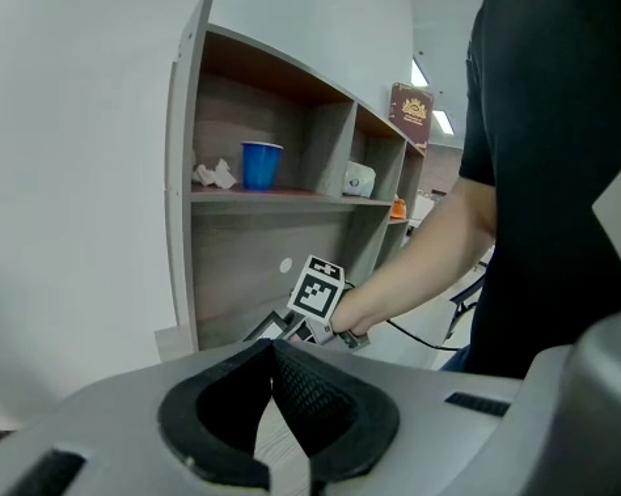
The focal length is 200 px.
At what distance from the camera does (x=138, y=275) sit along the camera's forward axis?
287 millimetres

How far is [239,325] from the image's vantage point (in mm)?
466

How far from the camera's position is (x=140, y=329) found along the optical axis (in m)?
0.32

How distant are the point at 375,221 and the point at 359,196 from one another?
187mm

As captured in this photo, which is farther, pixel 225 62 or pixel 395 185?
pixel 395 185

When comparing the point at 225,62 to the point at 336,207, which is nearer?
the point at 225,62

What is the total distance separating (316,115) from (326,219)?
30.8 centimetres

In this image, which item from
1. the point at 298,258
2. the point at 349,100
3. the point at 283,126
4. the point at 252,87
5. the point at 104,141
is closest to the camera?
the point at 104,141

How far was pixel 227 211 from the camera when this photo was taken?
1.235ft

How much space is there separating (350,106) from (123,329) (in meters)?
0.68

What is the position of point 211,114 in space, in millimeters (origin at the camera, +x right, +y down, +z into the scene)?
(-168, -244, 284)

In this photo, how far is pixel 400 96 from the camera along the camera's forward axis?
23.99 inches

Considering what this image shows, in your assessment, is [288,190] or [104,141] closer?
[104,141]

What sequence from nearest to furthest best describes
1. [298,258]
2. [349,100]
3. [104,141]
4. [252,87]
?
[104,141] < [252,87] < [349,100] < [298,258]

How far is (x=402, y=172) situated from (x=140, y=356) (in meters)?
1.12

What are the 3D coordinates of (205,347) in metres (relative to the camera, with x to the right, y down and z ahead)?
(-0.226, 0.227, 0.372)

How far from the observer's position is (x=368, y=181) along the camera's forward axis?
52.2 cm

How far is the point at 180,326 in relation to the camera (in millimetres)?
384

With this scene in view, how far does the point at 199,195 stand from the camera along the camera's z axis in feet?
0.70

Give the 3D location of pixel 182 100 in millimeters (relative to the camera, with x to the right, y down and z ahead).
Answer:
(-141, -177, 166)

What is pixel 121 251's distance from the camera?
0.25 meters

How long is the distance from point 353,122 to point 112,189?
462 mm

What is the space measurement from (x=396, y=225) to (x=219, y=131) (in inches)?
31.73
